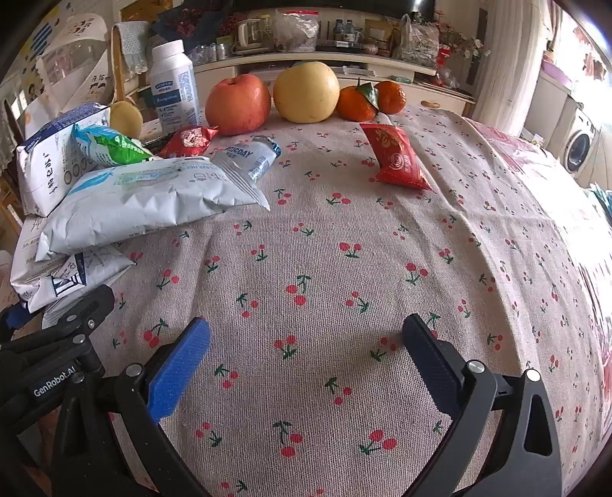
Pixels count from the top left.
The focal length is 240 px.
Query: Between point (454, 195) and point (498, 282), what's the distance in cm? Format: JSON
Result: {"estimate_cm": 9.1}
Query: Less than 10 cm from the camera: is that where point (454, 195) is? Format: JSON
Result: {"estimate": false}
Query: Which is the closer of the two, point (355, 369) or point (498, 282)? Format: JSON
Result: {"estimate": "point (355, 369)"}
Query: Quick one: depth of point (370, 60) in cm? Format: JSON
Result: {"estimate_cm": 92.2}
Query: Could you estimate how far point (165, 383) is from the camera in cm? Format: JSON
Result: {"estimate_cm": 6.2}
Query: For this image, determine the depth of point (445, 124). Measure in cm. Format: JSON
Result: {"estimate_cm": 28.4}
Query: Does the gap between the lens and point (220, 196) exceed 16 cm? Format: JSON
Result: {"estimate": false}
